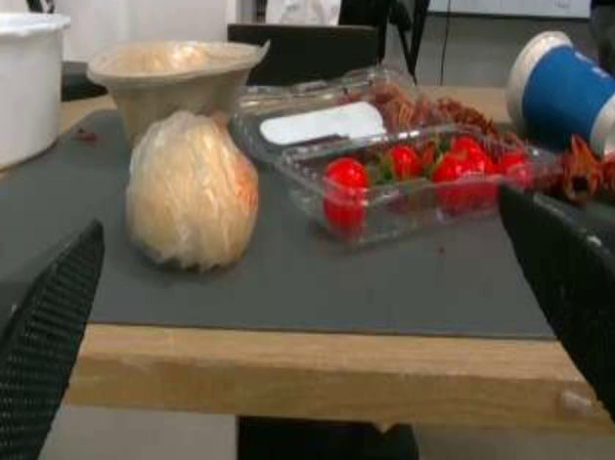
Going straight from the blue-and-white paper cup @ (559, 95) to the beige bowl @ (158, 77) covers 40.8 centimeters.
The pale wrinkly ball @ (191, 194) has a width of 7.3 centimeters.
